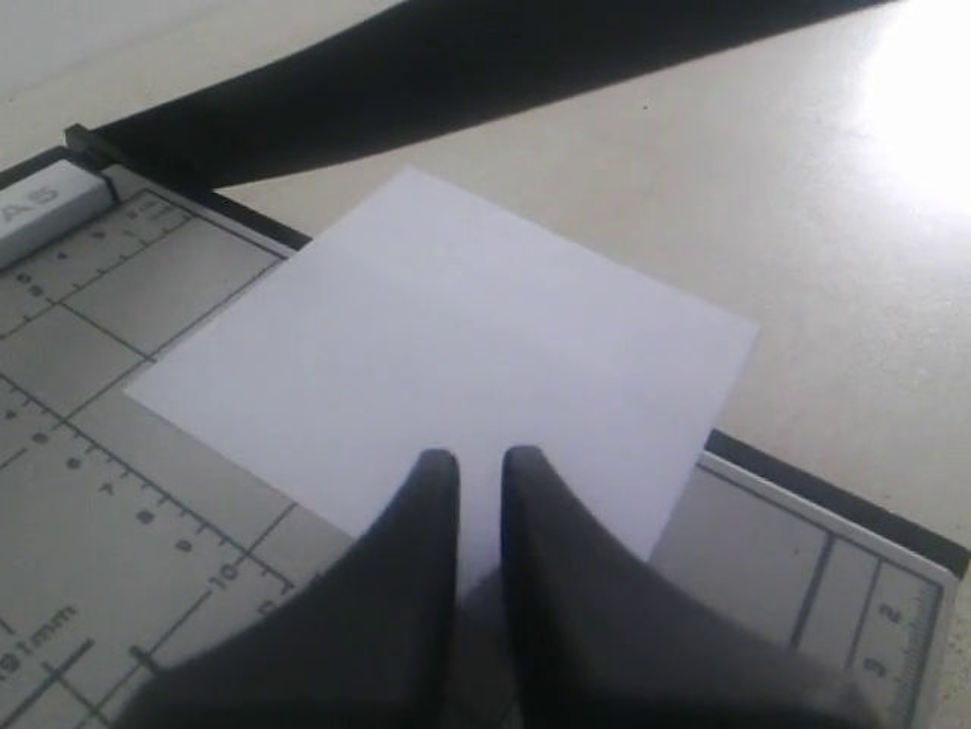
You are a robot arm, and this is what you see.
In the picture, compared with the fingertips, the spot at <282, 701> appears lower.
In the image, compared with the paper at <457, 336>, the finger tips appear lower.
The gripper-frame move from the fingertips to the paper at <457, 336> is 0.8 cm left, 0.5 cm up and 7.2 cm forward.
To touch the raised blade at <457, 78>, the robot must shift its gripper 0.6 cm left, 6.7 cm up and 3.9 cm forward.
